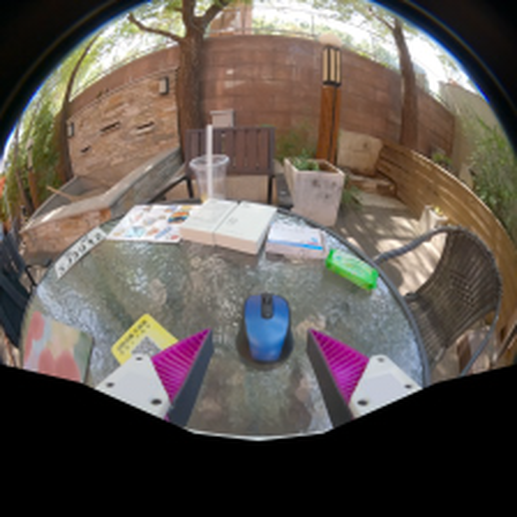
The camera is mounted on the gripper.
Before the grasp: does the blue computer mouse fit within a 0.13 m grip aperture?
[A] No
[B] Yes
[B]
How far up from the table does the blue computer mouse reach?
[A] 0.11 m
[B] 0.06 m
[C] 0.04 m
[C]
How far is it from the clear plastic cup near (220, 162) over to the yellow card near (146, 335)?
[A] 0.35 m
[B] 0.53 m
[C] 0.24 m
[A]
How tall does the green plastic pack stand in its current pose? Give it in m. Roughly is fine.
0.02 m
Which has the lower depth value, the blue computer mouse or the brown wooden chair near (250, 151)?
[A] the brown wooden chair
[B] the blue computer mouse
[B]
